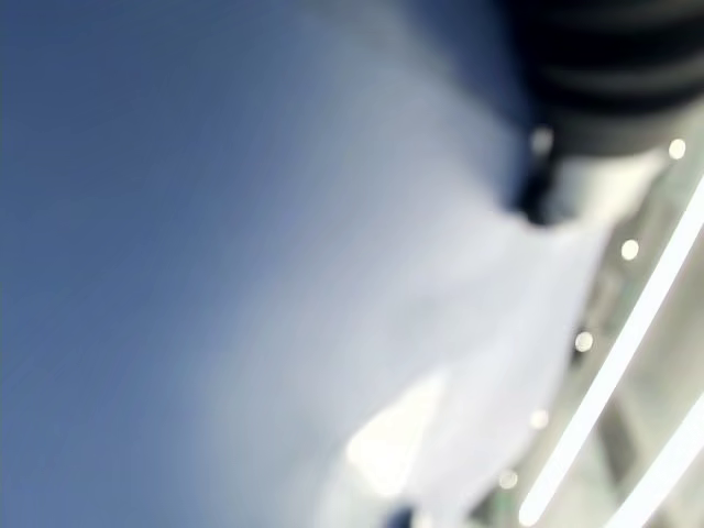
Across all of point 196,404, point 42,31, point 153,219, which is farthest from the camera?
point 196,404

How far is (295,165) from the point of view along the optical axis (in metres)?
0.102

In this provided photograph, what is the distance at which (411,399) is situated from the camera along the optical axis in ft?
0.641

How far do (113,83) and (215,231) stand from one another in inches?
1.55

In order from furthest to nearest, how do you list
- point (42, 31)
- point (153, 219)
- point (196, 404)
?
point (196, 404), point (153, 219), point (42, 31)

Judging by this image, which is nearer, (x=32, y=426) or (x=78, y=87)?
(x=78, y=87)

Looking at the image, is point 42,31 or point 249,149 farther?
point 249,149

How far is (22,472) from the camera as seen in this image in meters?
0.099

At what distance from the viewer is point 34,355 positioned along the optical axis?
87mm

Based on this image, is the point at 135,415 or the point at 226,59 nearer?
the point at 226,59

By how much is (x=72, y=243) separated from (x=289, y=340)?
0.073 m

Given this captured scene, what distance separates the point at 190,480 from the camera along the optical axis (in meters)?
0.138

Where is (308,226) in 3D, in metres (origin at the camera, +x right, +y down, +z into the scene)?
(-0.017, -0.019, 0.114)

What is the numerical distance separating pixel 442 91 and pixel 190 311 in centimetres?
10.9

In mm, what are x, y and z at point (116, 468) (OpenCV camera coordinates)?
(-83, 63, 117)

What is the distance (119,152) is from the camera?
0.077 metres

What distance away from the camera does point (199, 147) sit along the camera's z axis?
0.281 feet

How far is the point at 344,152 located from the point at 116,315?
8.1cm

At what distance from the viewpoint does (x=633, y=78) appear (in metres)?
0.113

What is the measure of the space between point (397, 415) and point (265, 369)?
0.310ft

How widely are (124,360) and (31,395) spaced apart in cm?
2.2

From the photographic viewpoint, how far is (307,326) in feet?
0.441

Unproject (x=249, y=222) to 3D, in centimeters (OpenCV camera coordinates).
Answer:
(-3.3, -1.8, 10.3)
